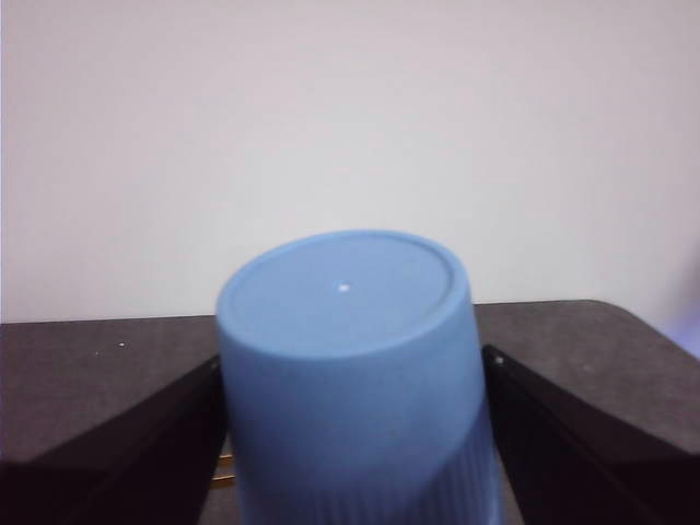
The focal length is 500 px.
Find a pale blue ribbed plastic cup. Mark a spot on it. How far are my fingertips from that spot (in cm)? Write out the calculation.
Where the fingertips would meet: pixel (357, 363), depth: about 13.3 cm
Pale blue ribbed plastic cup: pixel (351, 356), depth: about 9.1 cm
Ahead = object depth - fingertip depth = 9.1 - 13.3 = -4.2 cm
Right of the fingertips: about -0.1 cm
Down from the fingertips: about -1.0 cm
Distance = sqrt(ahead^2 + right^2 + down^2) = sqrt((-4.2)^2 + (-0.1)^2 + (-1.0)^2) = 4.3 cm
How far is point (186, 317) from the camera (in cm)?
69.5
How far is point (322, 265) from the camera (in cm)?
11.4
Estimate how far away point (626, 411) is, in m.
0.601
